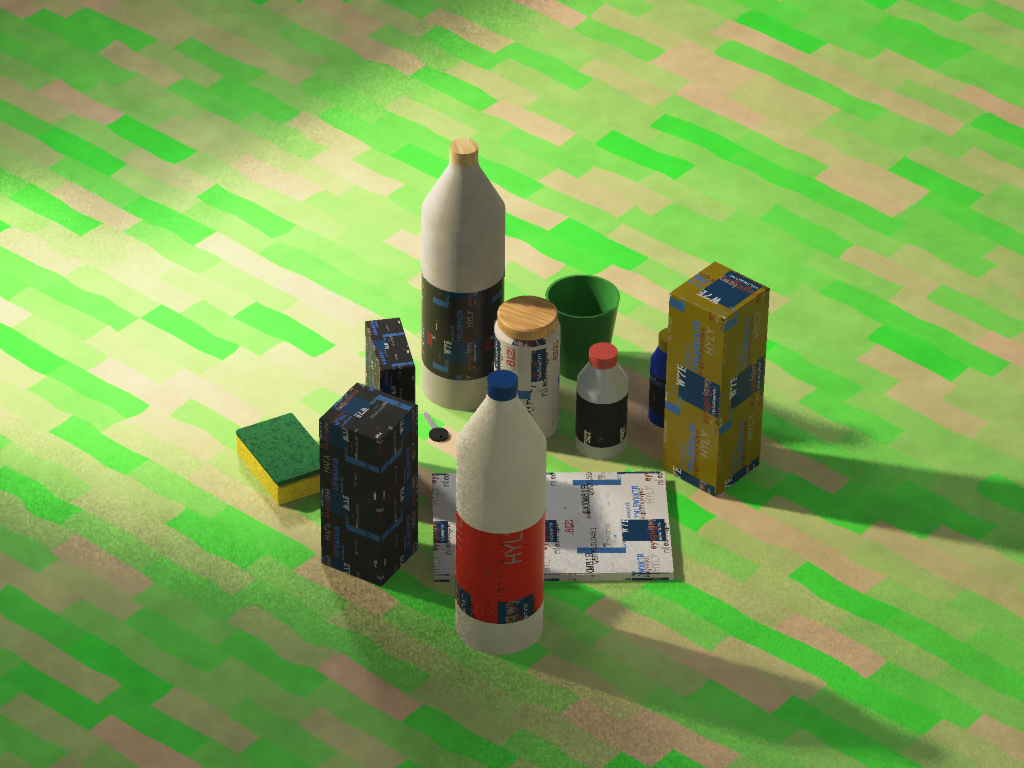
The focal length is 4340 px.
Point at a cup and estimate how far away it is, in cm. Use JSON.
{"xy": [582, 317], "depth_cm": 463.0}
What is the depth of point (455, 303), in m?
4.57
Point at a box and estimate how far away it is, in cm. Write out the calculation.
Pixel: (369, 483)
Edges: (368, 387), (368, 581)
Span in the image = 581 - 387 = 194 px
Actual span ≈ 20.4 cm
Depth = focal length * actual span / span in the image = 4340 * 20.4 / 194 = 456.4 cm
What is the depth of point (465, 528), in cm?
425.5
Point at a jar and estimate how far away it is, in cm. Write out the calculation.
Pixel: (531, 355)
Edges: (494, 365), (559, 367)
Span in the image = sqrt((559 - 494)^2 + (367 - 365)^2) = 65 px
Actual span ≈ 6.8 cm
Depth = focal length * actual span / span in the image = 4340 * 6.8 / 65 = 454.0 cm
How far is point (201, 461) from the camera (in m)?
4.57
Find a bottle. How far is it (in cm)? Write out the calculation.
Pixel: (461, 280)
Edges: (421, 273), (504, 274)
Span in the image = sqrt((504 - 421)^2 + (274 - 273)^2) = 83 px
Actual span ≈ 8.7 cm
Depth = focal length * actual span / span in the image = 4340 * 8.7 / 83 = 454.9 cm
